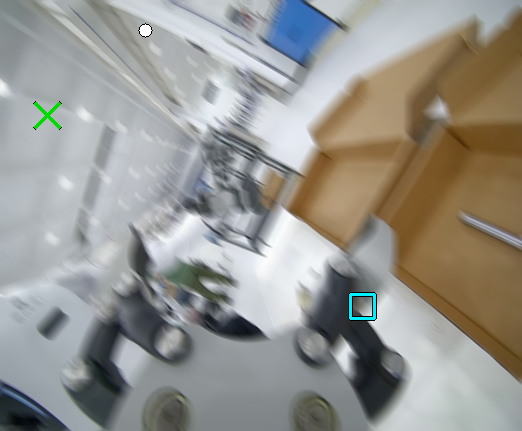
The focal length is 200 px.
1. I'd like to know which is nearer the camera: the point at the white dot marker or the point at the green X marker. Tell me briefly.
The point at the green X marker, I think.
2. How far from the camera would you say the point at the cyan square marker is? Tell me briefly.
Maybe 0.07 metres.
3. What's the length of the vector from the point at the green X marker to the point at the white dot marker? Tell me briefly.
About 2.49 metres apart.
